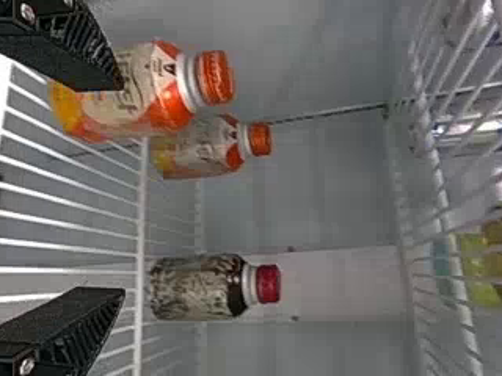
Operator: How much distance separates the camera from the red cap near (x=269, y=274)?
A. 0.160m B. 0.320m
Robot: B.
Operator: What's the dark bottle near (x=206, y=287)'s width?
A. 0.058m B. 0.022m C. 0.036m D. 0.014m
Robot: A.
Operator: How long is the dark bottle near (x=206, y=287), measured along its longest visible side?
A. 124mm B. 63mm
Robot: A.
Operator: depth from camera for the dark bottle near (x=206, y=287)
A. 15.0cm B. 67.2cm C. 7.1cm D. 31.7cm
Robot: D.
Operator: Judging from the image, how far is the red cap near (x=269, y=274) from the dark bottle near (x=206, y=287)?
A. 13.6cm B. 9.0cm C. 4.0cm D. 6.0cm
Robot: D.
